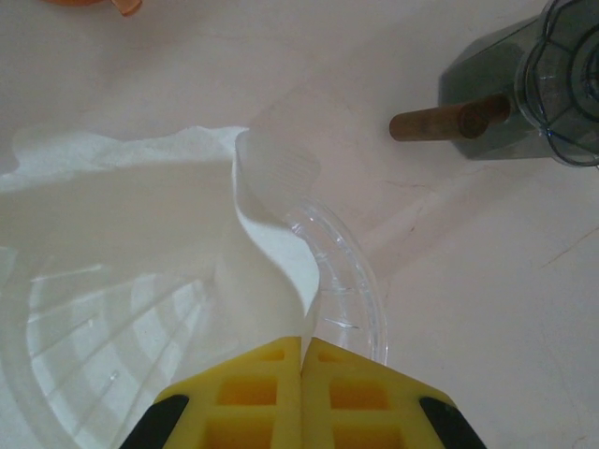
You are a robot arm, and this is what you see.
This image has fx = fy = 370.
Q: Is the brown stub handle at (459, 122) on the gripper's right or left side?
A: I'd say right.
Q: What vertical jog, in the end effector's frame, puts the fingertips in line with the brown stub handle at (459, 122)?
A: Move the gripper 3.5 cm up.
